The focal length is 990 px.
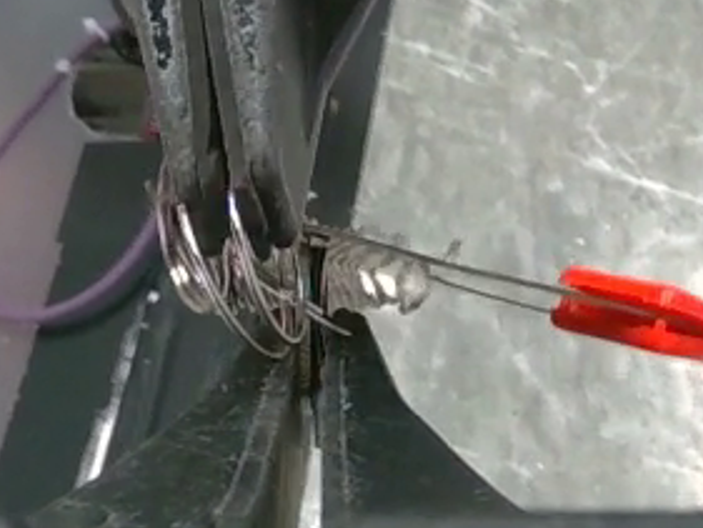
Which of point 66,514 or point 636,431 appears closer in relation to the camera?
point 66,514

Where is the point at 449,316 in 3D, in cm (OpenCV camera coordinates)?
(4.8, 2.5, 48.6)

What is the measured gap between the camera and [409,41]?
56.9 centimetres

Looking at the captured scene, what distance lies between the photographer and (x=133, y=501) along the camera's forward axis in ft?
0.260

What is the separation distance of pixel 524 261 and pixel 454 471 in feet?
1.350

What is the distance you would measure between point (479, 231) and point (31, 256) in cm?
24.5

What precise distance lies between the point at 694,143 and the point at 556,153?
7.0cm

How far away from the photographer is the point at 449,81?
551 mm

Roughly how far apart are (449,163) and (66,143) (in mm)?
226

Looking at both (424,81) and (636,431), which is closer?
(636,431)

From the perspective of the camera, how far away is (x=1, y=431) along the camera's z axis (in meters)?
0.497

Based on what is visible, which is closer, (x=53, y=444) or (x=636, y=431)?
(x=636, y=431)

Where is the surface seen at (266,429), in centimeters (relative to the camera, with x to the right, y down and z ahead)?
(-0.8, 1.6, 9.8)

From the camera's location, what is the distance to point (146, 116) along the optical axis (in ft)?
1.863

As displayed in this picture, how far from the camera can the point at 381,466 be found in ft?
0.288

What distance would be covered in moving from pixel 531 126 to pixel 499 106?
0.023 meters

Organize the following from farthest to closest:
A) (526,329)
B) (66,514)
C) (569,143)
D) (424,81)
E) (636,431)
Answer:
(424,81)
(569,143)
(526,329)
(636,431)
(66,514)

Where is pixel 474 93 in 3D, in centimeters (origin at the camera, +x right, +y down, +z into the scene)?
(6.8, -9.5, 54.4)

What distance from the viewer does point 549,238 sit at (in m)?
0.495

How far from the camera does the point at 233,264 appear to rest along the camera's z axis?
0.105m

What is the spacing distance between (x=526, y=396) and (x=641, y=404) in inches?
2.03

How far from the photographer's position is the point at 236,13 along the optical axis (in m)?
0.103

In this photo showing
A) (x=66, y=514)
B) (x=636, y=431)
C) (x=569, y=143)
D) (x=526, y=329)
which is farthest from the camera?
(x=569, y=143)
